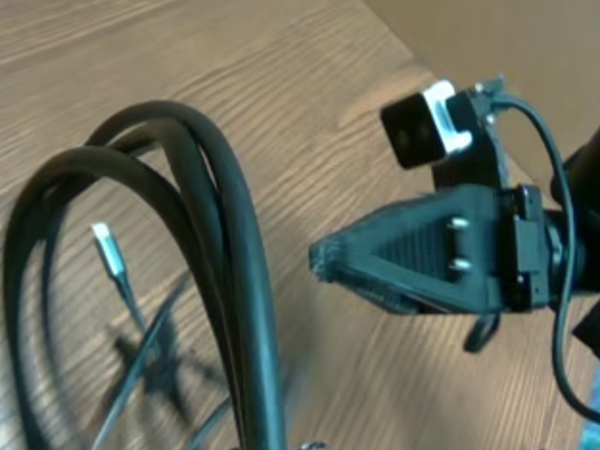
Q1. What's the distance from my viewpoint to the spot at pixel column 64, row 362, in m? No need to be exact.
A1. 0.40 m.

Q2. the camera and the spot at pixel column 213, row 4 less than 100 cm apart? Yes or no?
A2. Yes

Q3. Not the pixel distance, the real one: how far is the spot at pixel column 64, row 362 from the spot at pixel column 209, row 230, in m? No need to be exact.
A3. About 0.35 m apart.

